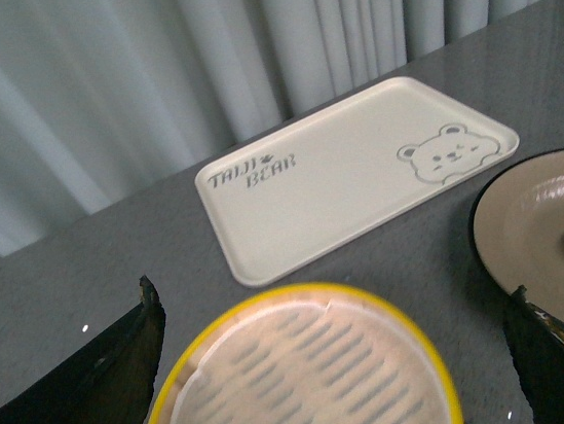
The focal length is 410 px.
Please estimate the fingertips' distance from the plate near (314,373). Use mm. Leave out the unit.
251

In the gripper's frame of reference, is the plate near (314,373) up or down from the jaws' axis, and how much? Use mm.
201 down

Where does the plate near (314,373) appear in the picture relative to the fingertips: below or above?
below

